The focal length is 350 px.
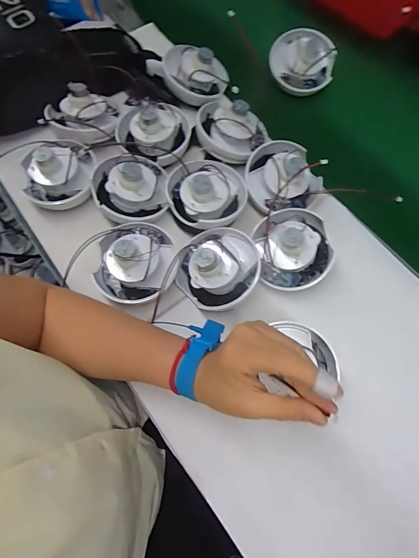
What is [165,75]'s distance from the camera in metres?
0.535

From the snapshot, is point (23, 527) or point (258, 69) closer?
point (23, 527)

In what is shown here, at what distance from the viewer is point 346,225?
1.666 feet

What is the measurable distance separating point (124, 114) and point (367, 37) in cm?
46.5

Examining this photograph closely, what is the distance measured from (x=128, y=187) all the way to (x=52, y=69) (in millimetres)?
239

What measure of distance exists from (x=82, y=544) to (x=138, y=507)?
0.638 feet

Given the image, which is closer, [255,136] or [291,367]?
[291,367]

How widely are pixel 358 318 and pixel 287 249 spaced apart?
0.223 metres

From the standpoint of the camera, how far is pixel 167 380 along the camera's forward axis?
0.346 metres

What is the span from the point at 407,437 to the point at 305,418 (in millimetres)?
363

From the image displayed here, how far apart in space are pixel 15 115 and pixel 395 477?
752mm

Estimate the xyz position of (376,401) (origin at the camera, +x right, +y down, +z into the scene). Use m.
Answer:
(0.263, 0.192, 0.550)

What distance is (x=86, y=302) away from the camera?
392 mm

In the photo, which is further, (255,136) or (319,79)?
(319,79)

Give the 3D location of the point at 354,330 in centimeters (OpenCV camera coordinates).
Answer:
(23.6, 8.3, 56.3)

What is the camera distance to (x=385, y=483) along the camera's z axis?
500mm

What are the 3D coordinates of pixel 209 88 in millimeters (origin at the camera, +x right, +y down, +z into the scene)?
(0, -306, 553)

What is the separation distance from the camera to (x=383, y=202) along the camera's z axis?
701mm

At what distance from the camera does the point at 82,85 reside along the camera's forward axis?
19.04 inches

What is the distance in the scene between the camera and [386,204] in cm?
70.3

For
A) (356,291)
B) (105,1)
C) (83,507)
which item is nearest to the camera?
(83,507)

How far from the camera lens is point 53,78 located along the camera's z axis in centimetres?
51.0

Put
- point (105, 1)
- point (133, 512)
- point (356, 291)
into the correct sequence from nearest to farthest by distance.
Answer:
point (133, 512), point (356, 291), point (105, 1)
